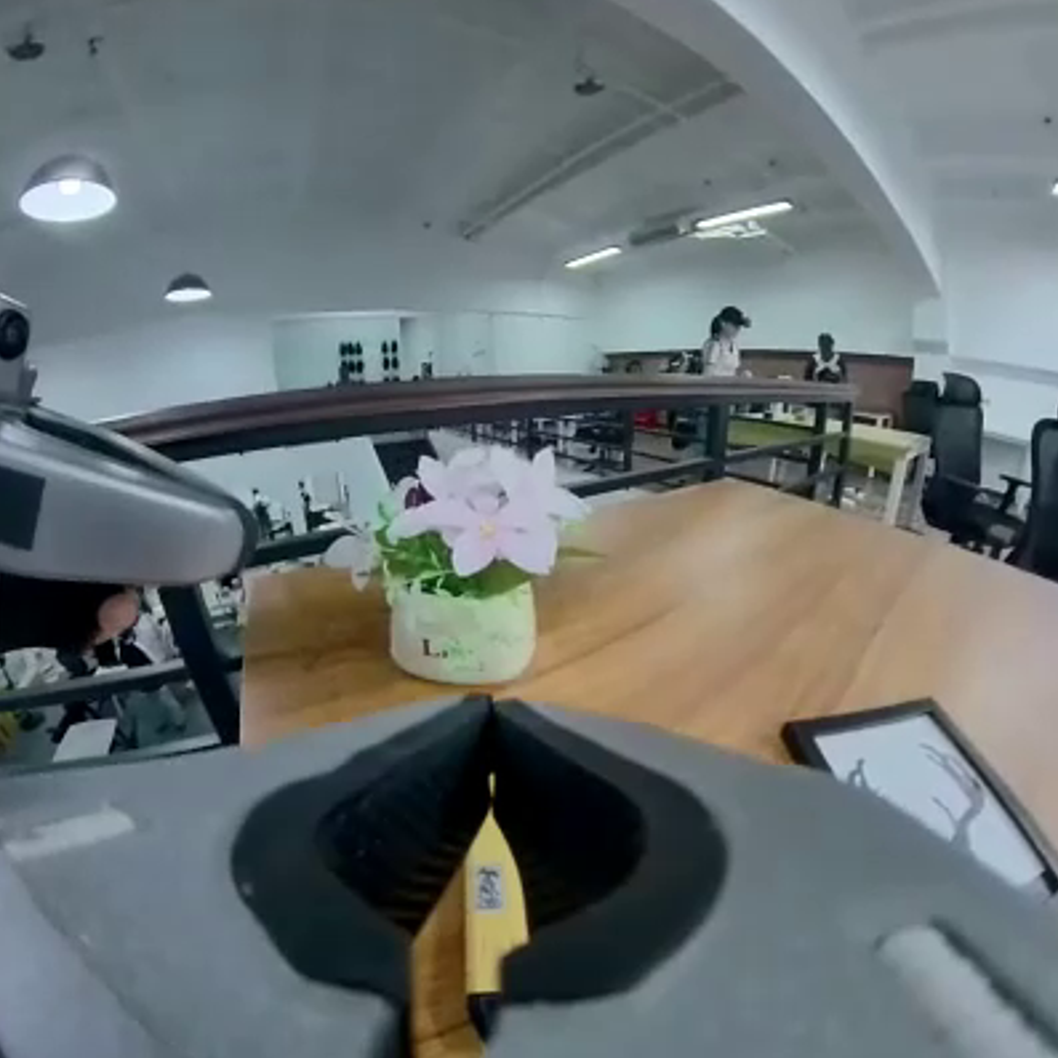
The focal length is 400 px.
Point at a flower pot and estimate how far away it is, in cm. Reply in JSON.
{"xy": [446, 638], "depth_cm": 30.2}
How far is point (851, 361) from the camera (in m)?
3.78
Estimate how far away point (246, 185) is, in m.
3.36
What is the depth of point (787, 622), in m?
0.36
